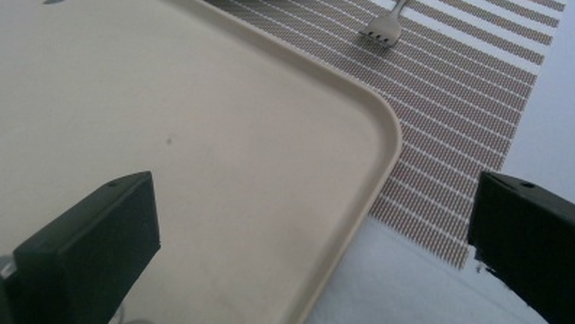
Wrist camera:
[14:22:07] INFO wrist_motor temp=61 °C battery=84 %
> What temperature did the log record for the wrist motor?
The log recorded a wrist motor temperature of 61 °C.
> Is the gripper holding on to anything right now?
No, it's holding nothing.
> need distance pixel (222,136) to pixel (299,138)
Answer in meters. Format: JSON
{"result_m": 0.043}
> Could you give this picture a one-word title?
Tabletop
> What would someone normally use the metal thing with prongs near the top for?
It is normally used for picking up food and eating it.
